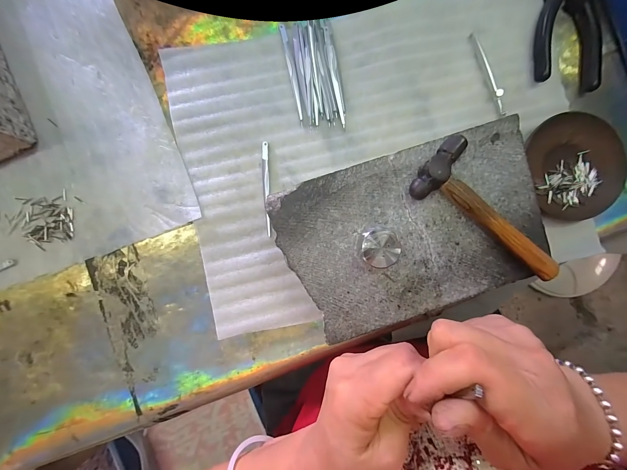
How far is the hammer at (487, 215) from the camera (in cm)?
24.3
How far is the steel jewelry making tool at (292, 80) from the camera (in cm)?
29.7
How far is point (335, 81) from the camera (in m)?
0.294
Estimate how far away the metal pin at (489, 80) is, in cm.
30.3
